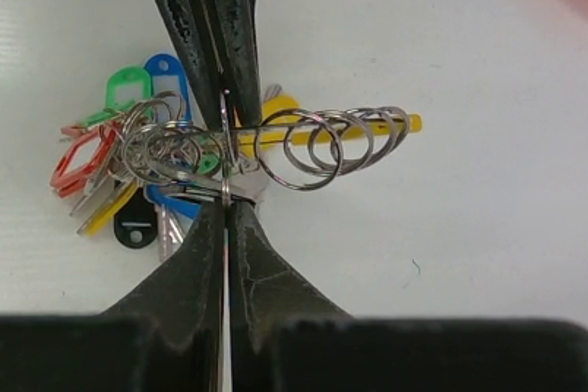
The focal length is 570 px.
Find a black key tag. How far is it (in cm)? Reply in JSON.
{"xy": [136, 220], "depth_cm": 27.6}
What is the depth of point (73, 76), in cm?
27.8
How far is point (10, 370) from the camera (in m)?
0.032
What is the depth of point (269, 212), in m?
0.306
